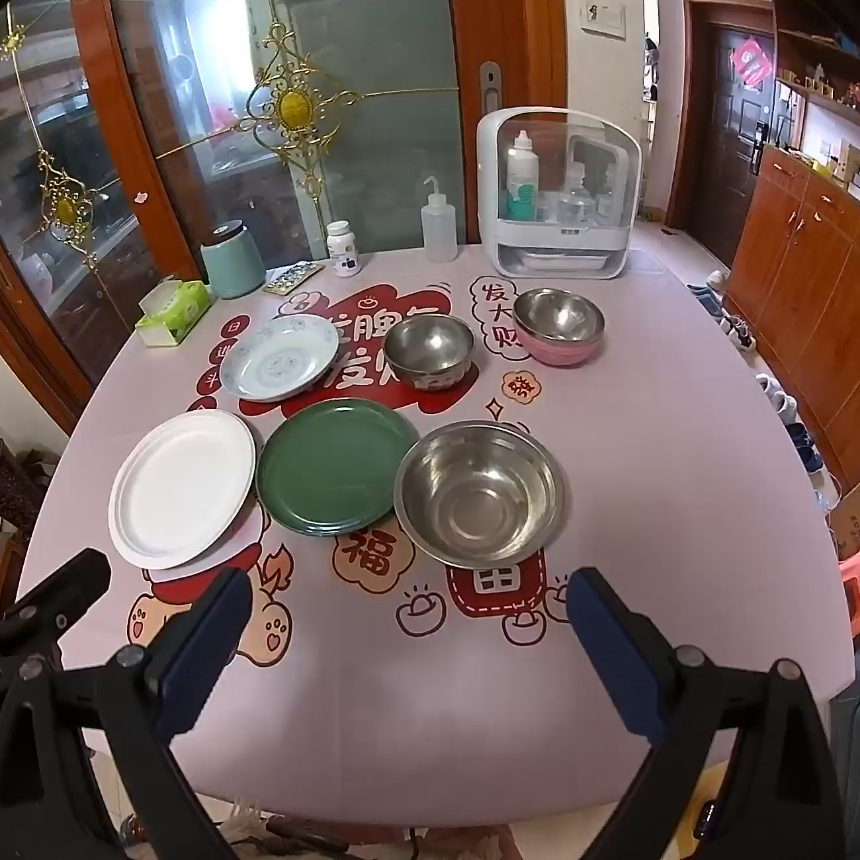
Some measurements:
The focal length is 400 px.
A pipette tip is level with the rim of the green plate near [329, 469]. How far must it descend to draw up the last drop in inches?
0.5 inches.
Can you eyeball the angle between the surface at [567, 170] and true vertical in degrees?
12°.
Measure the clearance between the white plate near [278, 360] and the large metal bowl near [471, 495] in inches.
8.2 inches.
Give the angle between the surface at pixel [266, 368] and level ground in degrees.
1°.
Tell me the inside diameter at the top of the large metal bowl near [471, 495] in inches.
5.3 inches.
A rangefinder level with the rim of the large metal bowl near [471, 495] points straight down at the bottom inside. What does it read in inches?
1.9 inches.
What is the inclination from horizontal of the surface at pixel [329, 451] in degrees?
6°.
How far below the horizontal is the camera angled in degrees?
51°.
